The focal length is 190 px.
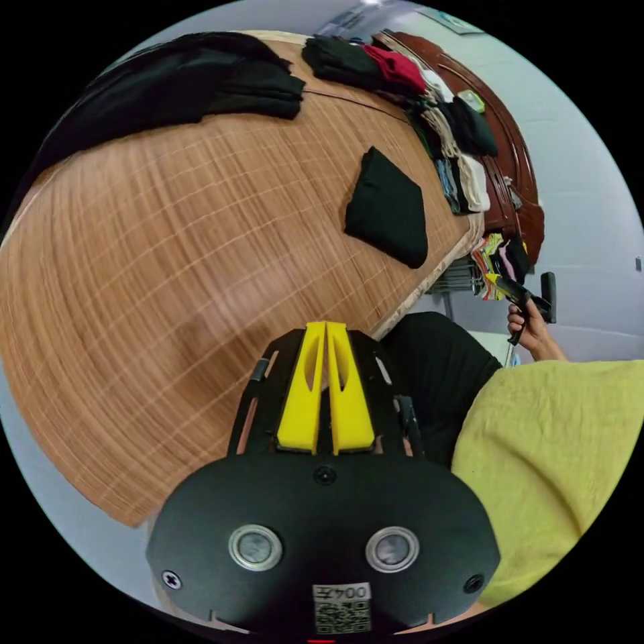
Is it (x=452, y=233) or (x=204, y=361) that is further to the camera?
(x=452, y=233)

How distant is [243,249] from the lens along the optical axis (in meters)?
0.280

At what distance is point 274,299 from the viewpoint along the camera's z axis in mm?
319

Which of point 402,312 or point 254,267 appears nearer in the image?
point 254,267

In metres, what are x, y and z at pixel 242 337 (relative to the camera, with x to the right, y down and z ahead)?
(-0.132, 0.017, 0.293)

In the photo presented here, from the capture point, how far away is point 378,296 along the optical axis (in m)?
0.442

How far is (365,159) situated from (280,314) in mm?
491

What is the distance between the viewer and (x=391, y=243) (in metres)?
0.433

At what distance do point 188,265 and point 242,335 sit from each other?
144 millimetres

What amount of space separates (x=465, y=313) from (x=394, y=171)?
1813 millimetres

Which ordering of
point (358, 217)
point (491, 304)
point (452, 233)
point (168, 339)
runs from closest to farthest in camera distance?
point (168, 339), point (358, 217), point (452, 233), point (491, 304)

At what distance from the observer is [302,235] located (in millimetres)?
331

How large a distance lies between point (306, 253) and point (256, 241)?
3.72 inches

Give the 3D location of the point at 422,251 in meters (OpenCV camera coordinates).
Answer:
(0.288, -0.222, 0.481)

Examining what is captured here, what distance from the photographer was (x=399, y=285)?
1.591 feet

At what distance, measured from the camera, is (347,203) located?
0.386m

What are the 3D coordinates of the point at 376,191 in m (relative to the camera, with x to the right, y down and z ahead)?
(0.137, -0.348, 0.400)

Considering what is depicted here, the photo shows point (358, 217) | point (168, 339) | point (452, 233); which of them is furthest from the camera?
point (452, 233)

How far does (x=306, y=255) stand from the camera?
13.35 inches

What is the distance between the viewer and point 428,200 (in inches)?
23.68

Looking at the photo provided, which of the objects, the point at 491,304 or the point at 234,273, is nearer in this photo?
the point at 234,273

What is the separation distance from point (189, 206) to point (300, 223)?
20.5cm

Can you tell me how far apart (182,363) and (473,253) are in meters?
1.534
